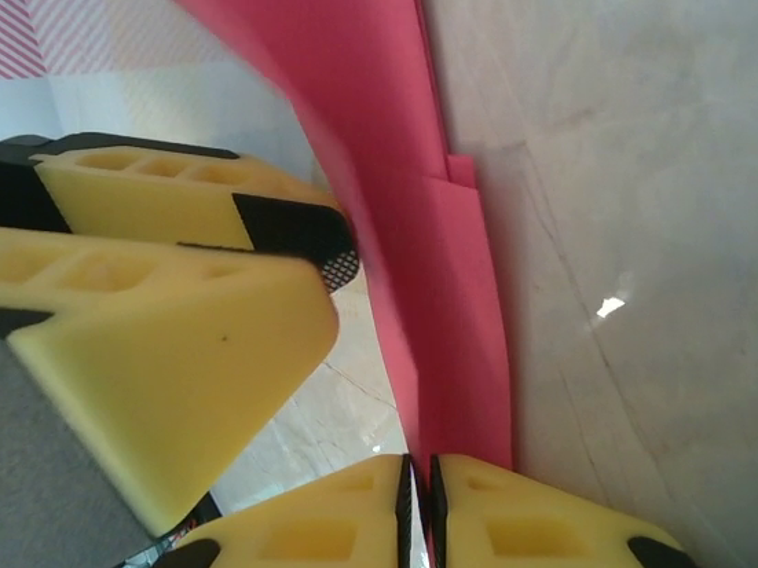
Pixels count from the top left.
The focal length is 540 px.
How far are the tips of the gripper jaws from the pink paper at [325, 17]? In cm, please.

8.1

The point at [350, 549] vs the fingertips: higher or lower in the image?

lower

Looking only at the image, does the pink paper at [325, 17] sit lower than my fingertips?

no

